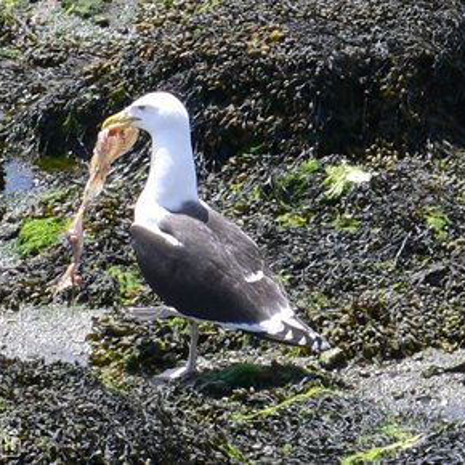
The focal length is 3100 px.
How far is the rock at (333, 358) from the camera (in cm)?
1561.7
